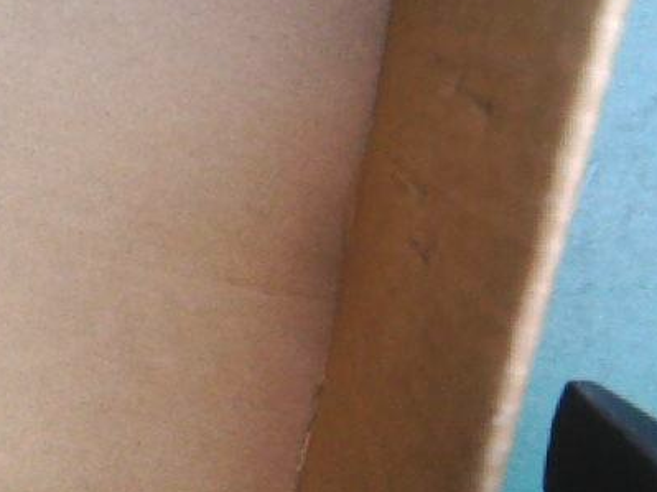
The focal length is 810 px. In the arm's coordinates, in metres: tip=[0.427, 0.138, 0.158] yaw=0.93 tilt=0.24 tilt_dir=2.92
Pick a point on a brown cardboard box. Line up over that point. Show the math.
Brown cardboard box: pixel (48, 130)
Going straight down, the gripper lands at: (277, 313)
Offset right in the picture ~ -0.056 m
Offset up in the picture ~ 0.043 m
Picture right, in the arm's axes = (cos(yaw), sin(yaw)) = (cos(0.93), sin(0.93)) = (0.598, 0.802)
Picture up, in the arm's axes = (-sin(yaw), cos(yaw)) = (-0.802, 0.598)
Move = offset right * picture right + offset up * picture up = -0.056 * (0.598, 0.802) + 0.043 * (-0.802, 0.598) = (-0.068, -0.019) m
Goal = tip + move = (0.427, 0.138) + (-0.068, -0.019) = (0.359, 0.119) m
Distance to move = sqrt((-0.068)**2 + (-0.019)**2) = 0.071 m
Lined up already (within 0.02 m)? 0.071 >= 0.02, so no
